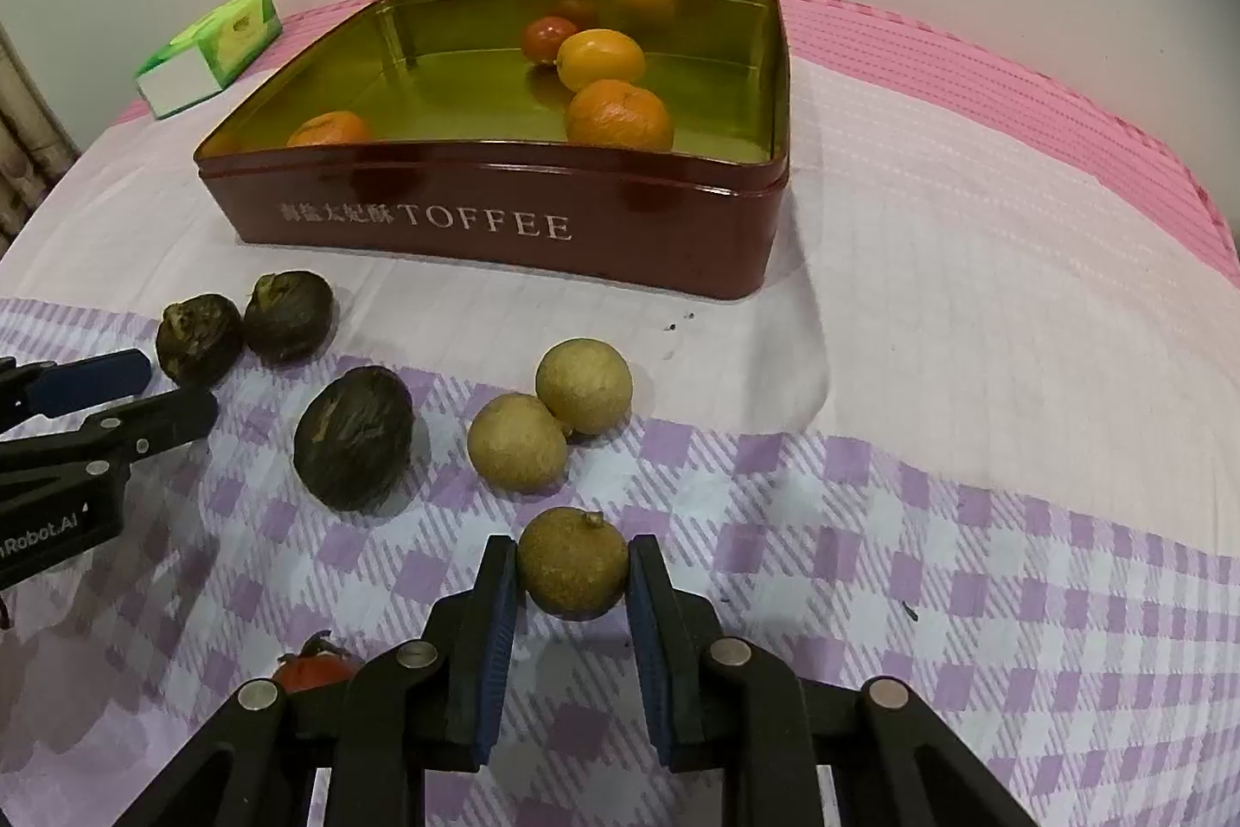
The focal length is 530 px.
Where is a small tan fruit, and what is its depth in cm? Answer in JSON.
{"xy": [571, 556], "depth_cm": 10.8}
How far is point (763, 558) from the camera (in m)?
0.12
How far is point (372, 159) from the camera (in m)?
0.15
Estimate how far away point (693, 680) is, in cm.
7.3
